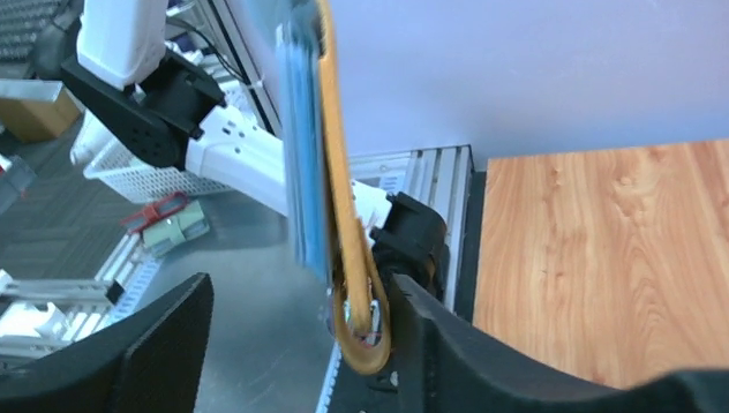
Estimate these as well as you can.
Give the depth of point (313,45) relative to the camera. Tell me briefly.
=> Somewhere near 109 mm.
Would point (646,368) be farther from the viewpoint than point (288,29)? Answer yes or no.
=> yes
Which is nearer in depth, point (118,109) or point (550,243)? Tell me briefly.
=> Point (118,109) is closest.
